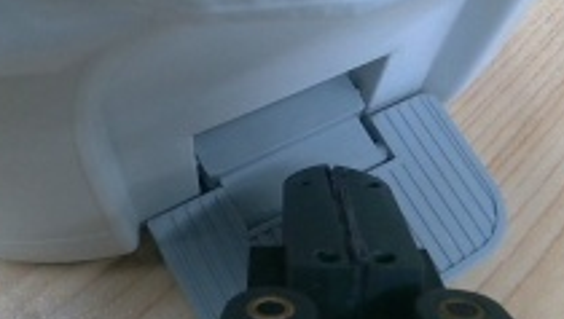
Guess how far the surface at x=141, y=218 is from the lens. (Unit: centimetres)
The depth is 9.5 cm.
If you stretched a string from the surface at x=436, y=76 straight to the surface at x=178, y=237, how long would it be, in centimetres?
About 5.8 cm.
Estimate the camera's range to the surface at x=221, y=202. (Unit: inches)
Depth: 3.8 in.
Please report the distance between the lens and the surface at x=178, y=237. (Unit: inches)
It's about 3.7 in away.
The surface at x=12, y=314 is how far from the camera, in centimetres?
Maybe 11.4 cm.
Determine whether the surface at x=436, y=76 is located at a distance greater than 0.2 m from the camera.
No
